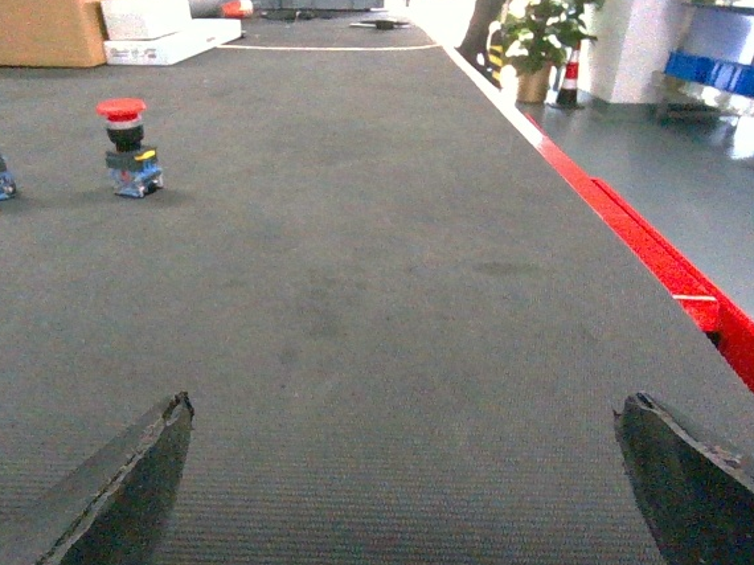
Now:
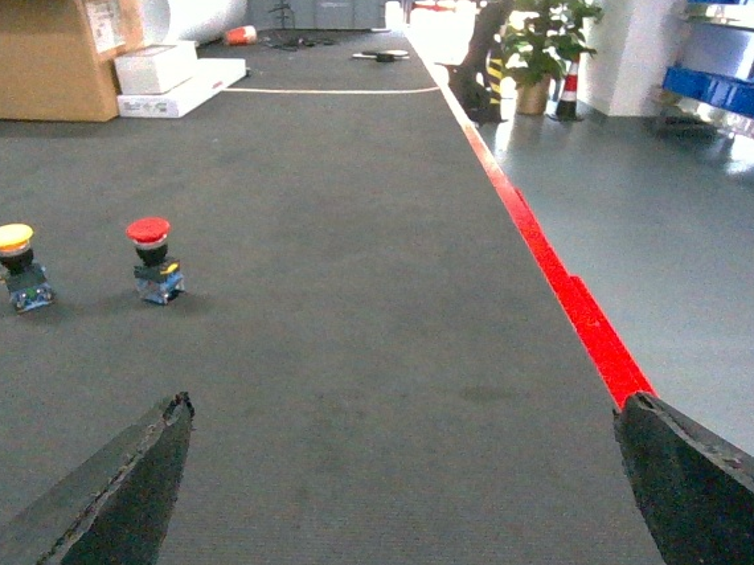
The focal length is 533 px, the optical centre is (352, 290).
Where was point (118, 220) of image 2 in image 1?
[95, 136]
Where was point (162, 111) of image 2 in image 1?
[151, 58]
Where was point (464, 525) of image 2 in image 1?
[487, 383]
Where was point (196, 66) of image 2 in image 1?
[189, 22]
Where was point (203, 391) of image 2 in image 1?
[179, 265]
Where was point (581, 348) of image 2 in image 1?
[609, 234]
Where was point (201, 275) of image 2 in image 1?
[183, 176]
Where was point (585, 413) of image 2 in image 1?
[620, 286]
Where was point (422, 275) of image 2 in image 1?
[428, 178]
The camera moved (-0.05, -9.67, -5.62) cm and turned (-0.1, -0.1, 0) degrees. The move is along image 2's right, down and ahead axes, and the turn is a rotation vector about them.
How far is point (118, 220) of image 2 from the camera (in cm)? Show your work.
Match in image 1: (95, 136)
Lens distortion: small
With the camera's turn undone = (95, 136) rotated by (0.1, 0.1, 0) degrees = (96, 135)
Shift in y = 135 - 220 = -85 px
Pixels from centre = 135 - 290 = -155 px
Depth = (focal length * move down - pixels from centre * move ahead) / shift = (533 * (-9.67) - (-155) * (-5.62)) / (-85) = (-5154.11 - 871.1) / (-85) = -6025.21 / (-85) = 70.9 cm
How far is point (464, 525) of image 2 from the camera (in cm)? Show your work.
Match in image 1: (487, 383)
Lens distortion: small
With the camera's turn undone = (487, 383) rotated by (0.1, 0.1, 0) degrees = (488, 382)
Shift in y = 382 - 525 = -143 px
Pixels from centre = 382 - 290 = 92 px
Depth = (focal length * move down - pixels from centre * move ahead) / shift = (533 * (-9.67) - 92 * (-5.62)) / (-143) = (-5154.11 - (-517.04)) / (-143) = -4637.07 / (-143) = 32.4 cm
